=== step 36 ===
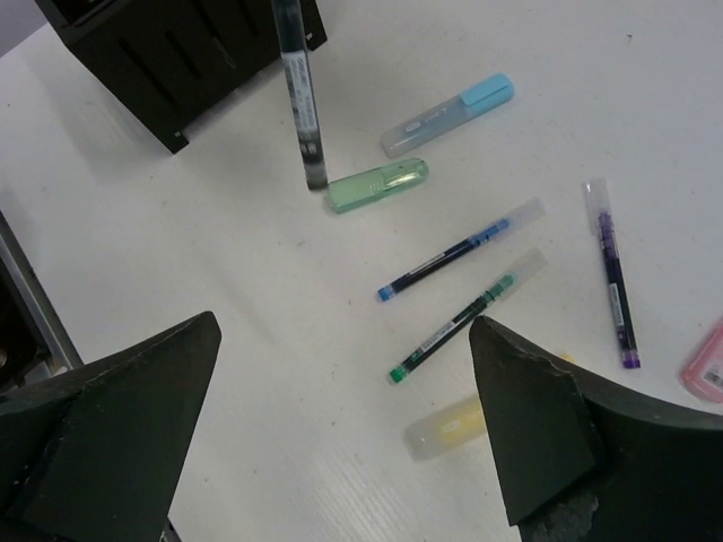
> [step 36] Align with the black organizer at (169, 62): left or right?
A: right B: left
B
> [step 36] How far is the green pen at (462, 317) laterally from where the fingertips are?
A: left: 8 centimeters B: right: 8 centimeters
B
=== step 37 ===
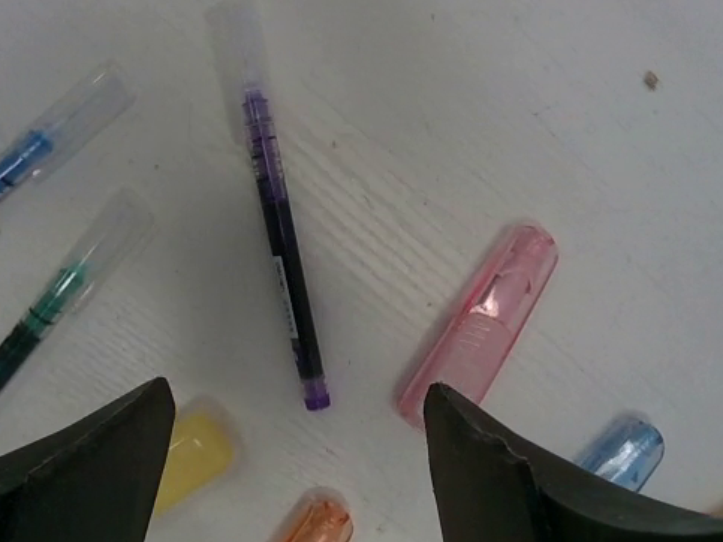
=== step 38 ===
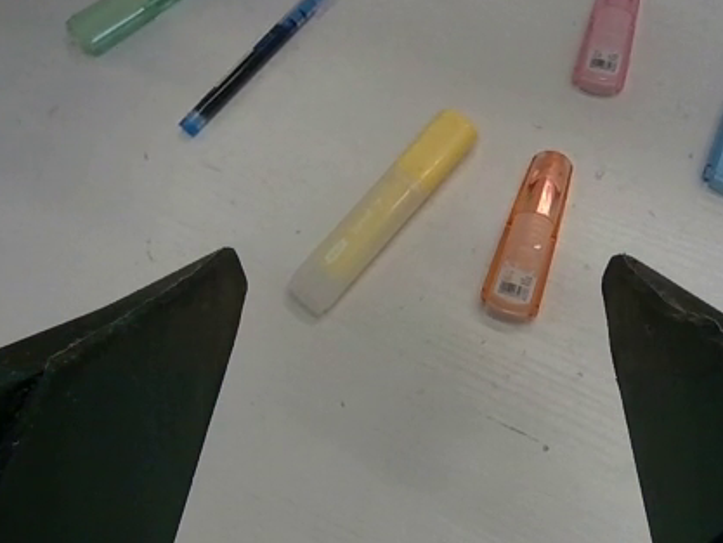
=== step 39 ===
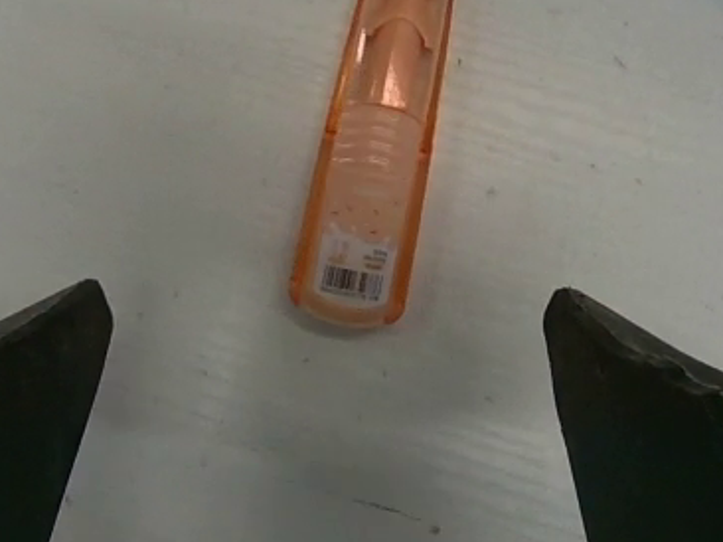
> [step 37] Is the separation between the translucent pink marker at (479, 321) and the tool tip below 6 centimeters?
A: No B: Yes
A
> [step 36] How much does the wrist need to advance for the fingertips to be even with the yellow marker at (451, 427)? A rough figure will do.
3 centimeters
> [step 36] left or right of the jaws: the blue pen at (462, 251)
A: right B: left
A
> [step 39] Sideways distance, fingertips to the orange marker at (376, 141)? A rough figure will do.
Right: 1 centimeter
